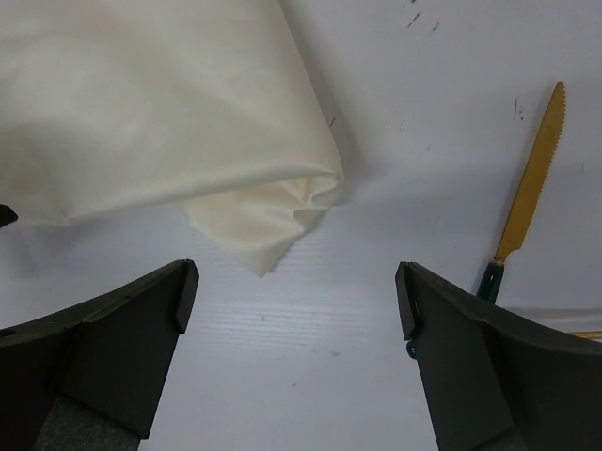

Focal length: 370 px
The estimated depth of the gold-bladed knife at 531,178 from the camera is 23.2 cm.
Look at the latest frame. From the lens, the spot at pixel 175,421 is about 33.6 cm away.
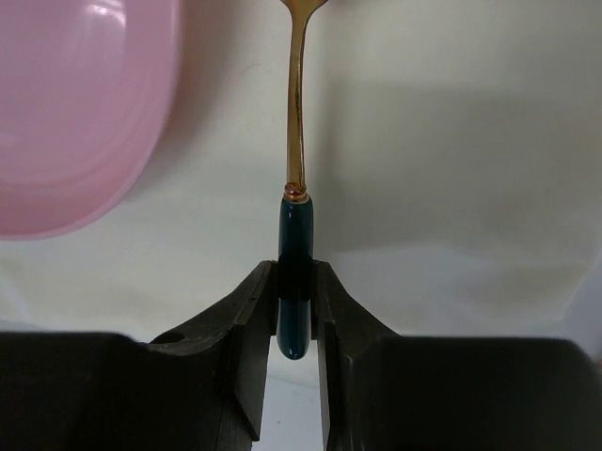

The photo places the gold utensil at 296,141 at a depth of 12.6 cm.
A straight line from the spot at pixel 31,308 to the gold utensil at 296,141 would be 18.7 cm long.
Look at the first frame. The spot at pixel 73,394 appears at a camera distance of 7.8 cm.
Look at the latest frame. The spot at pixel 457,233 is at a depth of 14.8 cm.
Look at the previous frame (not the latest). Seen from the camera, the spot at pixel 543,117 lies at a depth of 22.6 cm.
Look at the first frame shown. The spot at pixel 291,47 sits 23.6 cm from the camera.
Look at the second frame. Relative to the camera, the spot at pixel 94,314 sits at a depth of 19.9 cm.
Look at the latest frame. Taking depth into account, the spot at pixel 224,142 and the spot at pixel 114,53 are 4.7 cm apart.
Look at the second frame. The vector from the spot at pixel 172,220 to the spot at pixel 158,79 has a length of 6.1 cm.
